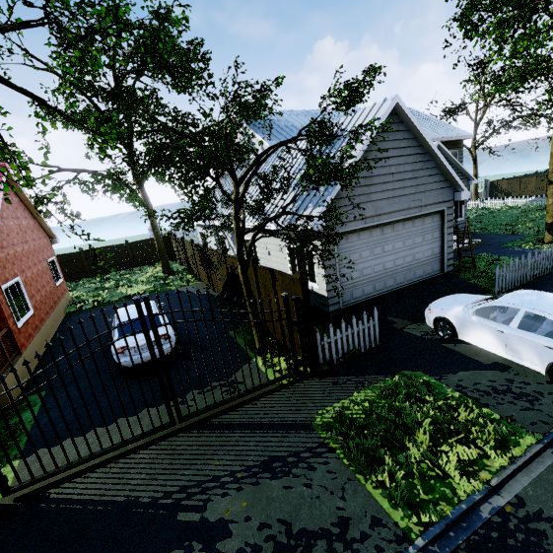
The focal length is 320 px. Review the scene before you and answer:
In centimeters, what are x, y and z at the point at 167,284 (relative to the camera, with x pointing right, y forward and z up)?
(-675, 1978, -52)

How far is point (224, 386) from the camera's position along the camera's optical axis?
788 cm

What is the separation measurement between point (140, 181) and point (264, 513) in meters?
20.5

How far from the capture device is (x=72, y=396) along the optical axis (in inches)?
333

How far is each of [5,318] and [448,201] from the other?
15183mm

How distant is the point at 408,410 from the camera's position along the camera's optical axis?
6.10m

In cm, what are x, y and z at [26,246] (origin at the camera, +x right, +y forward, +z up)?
(-1040, 1353, 120)

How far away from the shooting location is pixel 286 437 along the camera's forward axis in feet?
19.5

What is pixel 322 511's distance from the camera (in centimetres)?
449

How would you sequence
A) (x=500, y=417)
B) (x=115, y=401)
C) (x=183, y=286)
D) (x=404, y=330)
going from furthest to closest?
1. (x=183, y=286)
2. (x=404, y=330)
3. (x=115, y=401)
4. (x=500, y=417)

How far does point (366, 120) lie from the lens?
400 inches

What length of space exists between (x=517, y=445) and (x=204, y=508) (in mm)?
5251

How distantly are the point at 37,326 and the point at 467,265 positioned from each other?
58.6ft

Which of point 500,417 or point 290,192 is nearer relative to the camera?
point 500,417

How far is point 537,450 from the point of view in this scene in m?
4.89

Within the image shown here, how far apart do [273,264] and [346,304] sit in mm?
4010

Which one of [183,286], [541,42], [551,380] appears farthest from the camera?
[183,286]

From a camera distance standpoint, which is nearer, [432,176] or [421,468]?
[421,468]

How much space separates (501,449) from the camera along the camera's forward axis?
5.04 metres

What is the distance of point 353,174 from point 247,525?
595 cm

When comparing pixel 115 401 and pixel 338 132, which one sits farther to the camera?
pixel 338 132

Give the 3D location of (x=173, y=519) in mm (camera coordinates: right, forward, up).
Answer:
(-1555, 4698, -3714)

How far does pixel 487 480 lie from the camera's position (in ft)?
14.9
